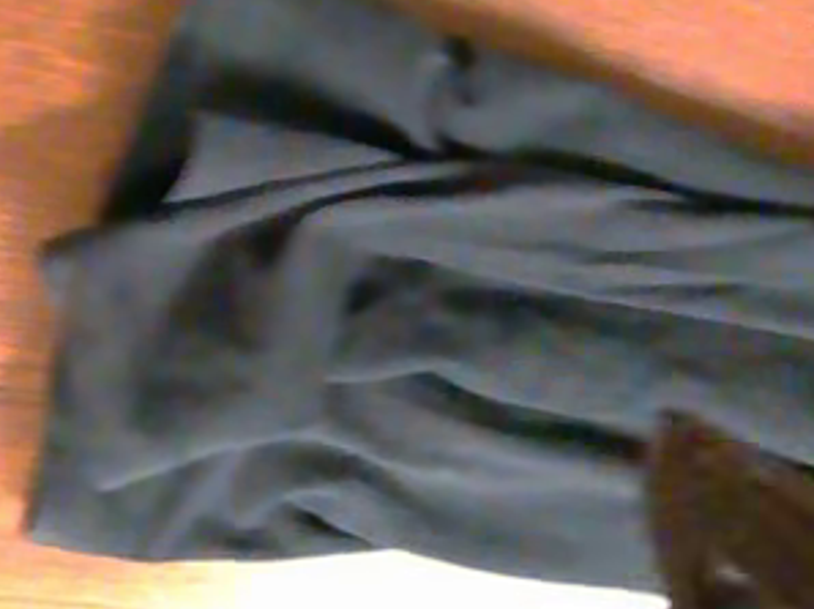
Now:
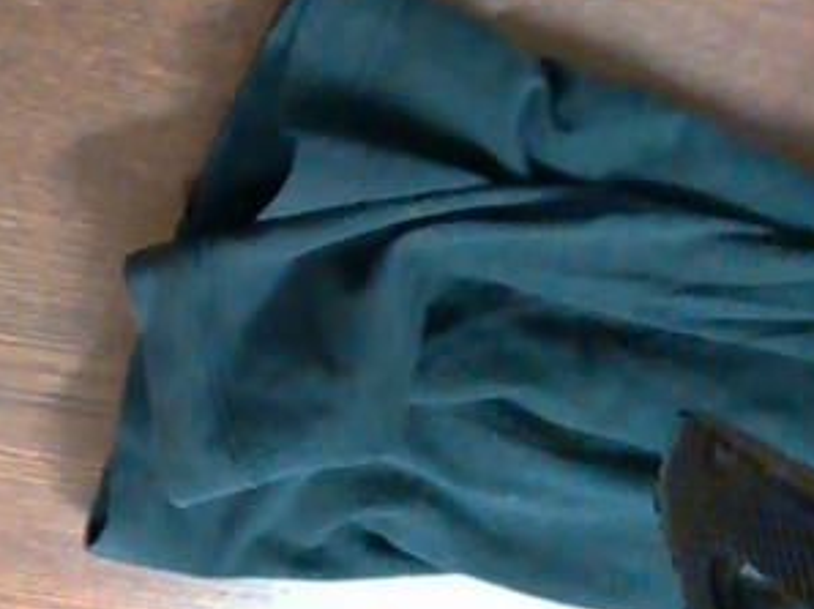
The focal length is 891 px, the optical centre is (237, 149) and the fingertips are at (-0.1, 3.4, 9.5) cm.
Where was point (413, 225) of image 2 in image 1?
[323, 203]
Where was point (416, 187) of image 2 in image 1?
[324, 165]
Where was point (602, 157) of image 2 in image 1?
[511, 130]
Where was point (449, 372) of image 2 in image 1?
[372, 348]
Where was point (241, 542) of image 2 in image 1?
[177, 525]
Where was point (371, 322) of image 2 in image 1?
[284, 300]
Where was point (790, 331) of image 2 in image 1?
[703, 295]
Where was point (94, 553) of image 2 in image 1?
[32, 541]
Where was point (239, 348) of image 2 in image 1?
[154, 329]
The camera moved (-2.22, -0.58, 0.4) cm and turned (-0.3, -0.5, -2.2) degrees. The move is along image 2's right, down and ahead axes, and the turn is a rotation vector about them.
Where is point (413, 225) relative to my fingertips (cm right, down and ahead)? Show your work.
In image 1: (323, 203)
Lens distortion: small
Corrected for the turn = (323, 203) rotated by (0.3, 0.5, 2.2) degrees = (329, 202)
Disparity in x = 329 - 413 = -84 px
Pixels from centre = 329 - 237 = 92 px
Depth = (focal length × move right - pixels from centre × move ahead) / disparity = (891 × (-2.22) - 92 × 0.4) / (-84) = (-1978.02 - 36.8) / (-84) = -2014.82 / (-84) = 24.0 cm
Right of the camera = (x - centre x) × depth / focal length = (413 - 237) × 24.0 / 891 = 4.7 cm
Down from the camera = (y - centre y) × depth / focal length = (225 - 149) × 24.0 / 891 = 2.0 cm
From the fingertips = (right, down, depth) - fingertips = (4.7, 2.0, 24.0) - (-0.1, 3.4, 9.5) = (4.8, -1.4, 14.5) cm
If I closed now, would that point be between the fingertips? no
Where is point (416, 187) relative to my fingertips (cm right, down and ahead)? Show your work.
In image 1: (324, 165)
Lens distortion: small
Corrected for the turn = (324, 165) rotated by (0.3, 0.5, 2.2) degrees = (331, 164)
Disparity in x = 331 - 416 = -85 px
Pixels from centre = 331 - 237 = 94 px
Depth = (focal length × move right - pixels from centre × move ahead) / disparity = (891 × (-2.22) - 94 × 0.4) / (-85) = (-1978.02 - 37.6) / (-85) = -2015.62 / (-85) = 23.7 cm
Right of the camera = (x - centre x) × depth / focal length = (416 - 237) × 23.7 / 891 = 4.8 cm
Down from the camera = (y - centre y) × depth / focal length = (187 - 149) × 23.7 / 891 = 1.0 cm
From the fingertips = (right, down, depth) - fingertips = (4.8, 1.0, 23.7) - (-0.1, 3.4, 9.5) = (4.9, -2.4, 14.2) cm
If I closed now, would that point be between the fingertips? no
